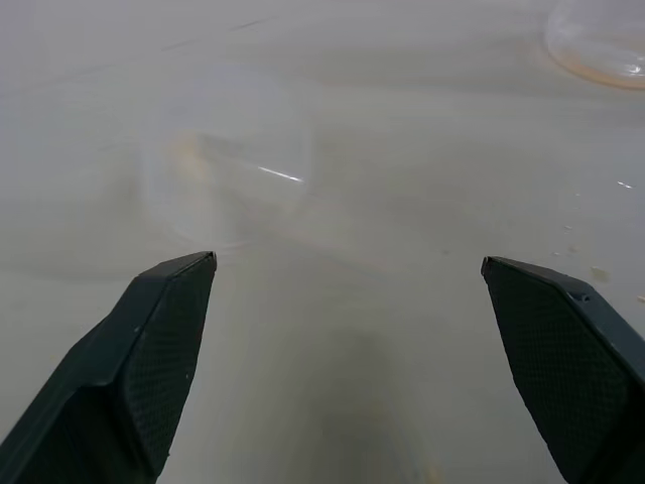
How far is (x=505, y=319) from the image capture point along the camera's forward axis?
0.303 feet

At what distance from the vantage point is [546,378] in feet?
0.245

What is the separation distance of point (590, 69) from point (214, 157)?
217mm

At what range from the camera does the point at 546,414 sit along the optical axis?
0.074 metres

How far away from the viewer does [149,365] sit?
0.209ft

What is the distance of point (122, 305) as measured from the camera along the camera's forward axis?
0.221 feet

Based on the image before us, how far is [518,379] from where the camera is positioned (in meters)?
0.085

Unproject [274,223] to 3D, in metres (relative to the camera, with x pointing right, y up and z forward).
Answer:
(-0.019, 0.008, 0.160)

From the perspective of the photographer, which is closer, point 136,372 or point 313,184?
point 136,372

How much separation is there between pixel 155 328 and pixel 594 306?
7.5 centimetres

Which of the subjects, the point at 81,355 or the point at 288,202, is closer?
the point at 81,355

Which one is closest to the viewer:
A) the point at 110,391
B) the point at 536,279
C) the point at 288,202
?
the point at 110,391

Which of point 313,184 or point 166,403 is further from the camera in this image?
point 313,184

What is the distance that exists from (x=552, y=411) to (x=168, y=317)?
7.2 centimetres

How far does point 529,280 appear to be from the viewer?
82 millimetres

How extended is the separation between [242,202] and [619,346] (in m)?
0.135

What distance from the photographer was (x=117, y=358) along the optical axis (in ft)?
0.189

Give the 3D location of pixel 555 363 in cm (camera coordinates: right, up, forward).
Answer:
(4.3, -2.2, 7.2)

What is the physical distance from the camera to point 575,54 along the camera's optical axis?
23.2 cm

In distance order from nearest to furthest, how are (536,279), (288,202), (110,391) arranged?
1. (110,391)
2. (536,279)
3. (288,202)

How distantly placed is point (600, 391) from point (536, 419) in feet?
0.063

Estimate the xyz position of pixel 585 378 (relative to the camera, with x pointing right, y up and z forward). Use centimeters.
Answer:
(4.3, -2.2, 6.5)

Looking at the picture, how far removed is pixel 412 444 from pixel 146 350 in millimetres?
74
